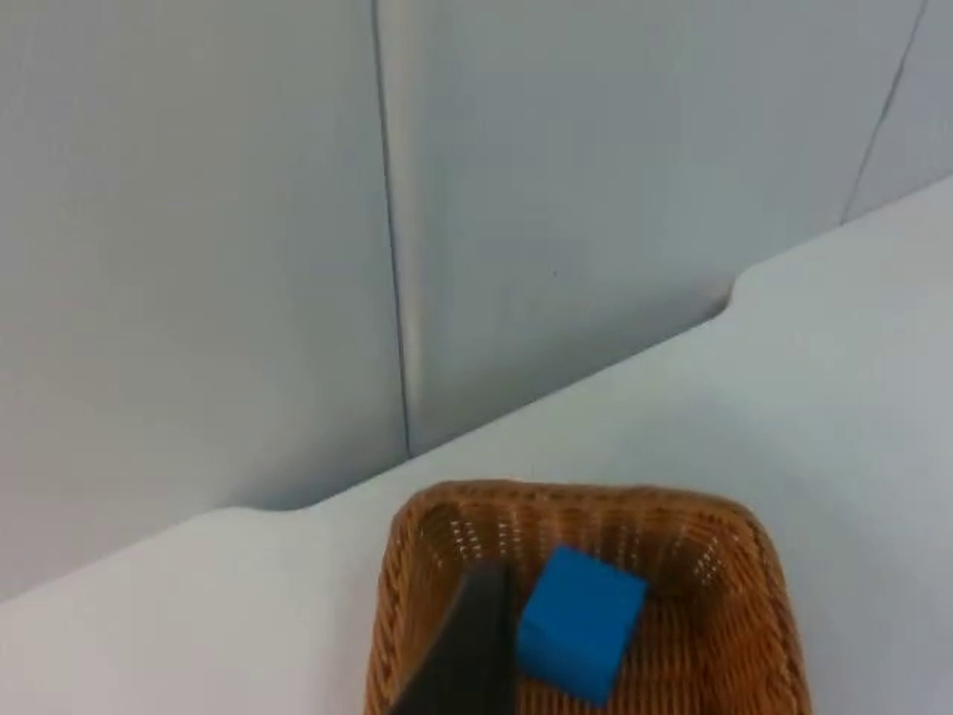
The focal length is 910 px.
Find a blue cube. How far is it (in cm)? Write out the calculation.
Pixel: (581, 623)
Edges: (553, 685), (604, 562)
Apparent span = √((604 - 553)² + (685 - 562)²) = 133 px
True span ≈ 6.6 cm
Depth = focal length × true span / apparent span = 910 × 6.6 / 133 = 45.2 cm
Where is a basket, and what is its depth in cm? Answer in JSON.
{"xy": [596, 499], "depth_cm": 48.0}
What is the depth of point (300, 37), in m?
0.380
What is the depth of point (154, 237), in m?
0.404
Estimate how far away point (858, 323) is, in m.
0.664
